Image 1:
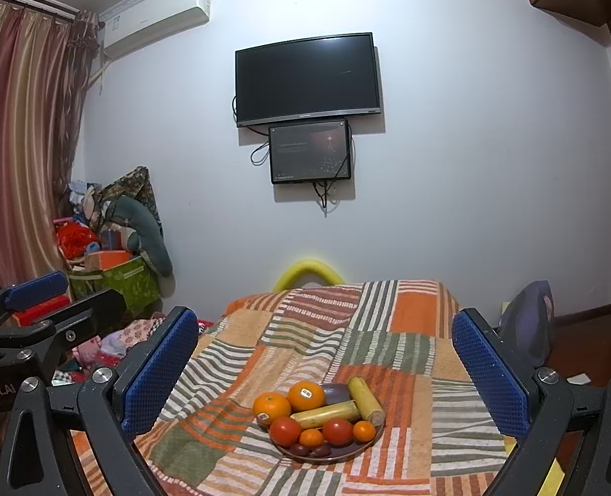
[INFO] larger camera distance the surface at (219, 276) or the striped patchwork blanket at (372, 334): the surface at (219, 276)
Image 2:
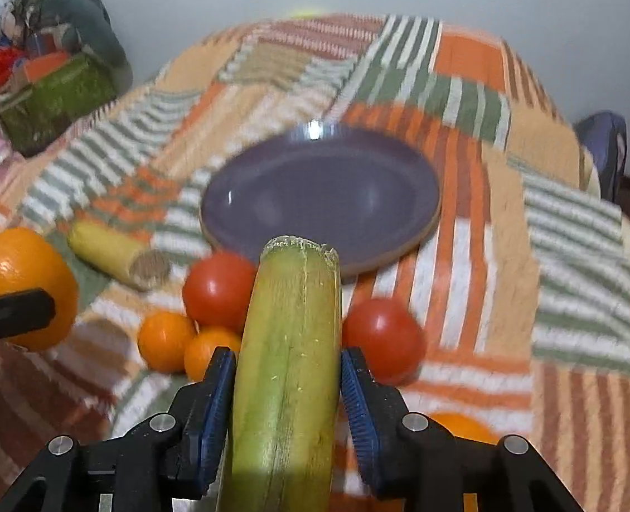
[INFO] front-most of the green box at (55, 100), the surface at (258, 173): the surface at (258, 173)
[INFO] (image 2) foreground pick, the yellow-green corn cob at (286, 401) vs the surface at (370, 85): the yellow-green corn cob at (286, 401)
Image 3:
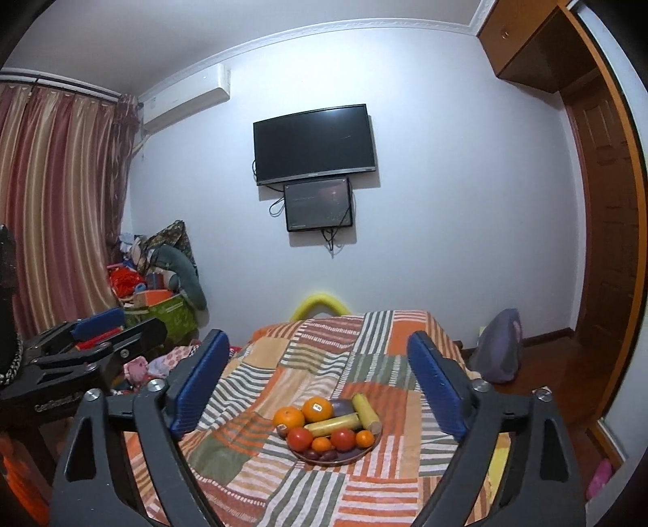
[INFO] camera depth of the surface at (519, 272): 1.30 m
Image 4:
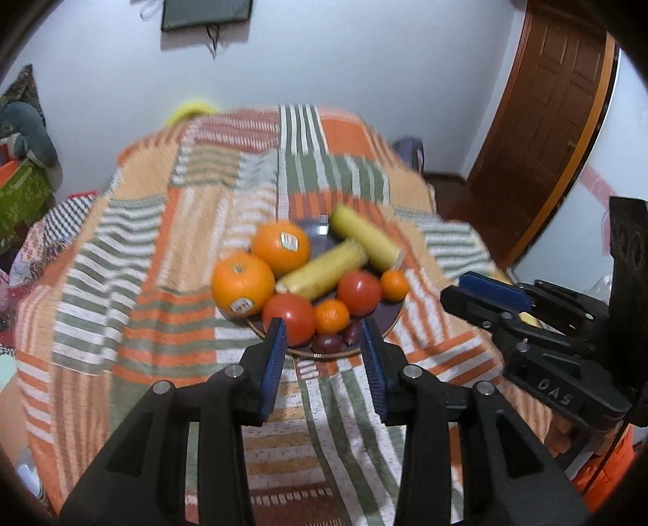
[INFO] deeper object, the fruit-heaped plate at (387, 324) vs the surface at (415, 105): the surface at (415, 105)
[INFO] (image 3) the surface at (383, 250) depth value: 1.47 m
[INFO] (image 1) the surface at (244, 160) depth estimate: 1.55 m
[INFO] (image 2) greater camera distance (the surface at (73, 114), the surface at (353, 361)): the surface at (73, 114)
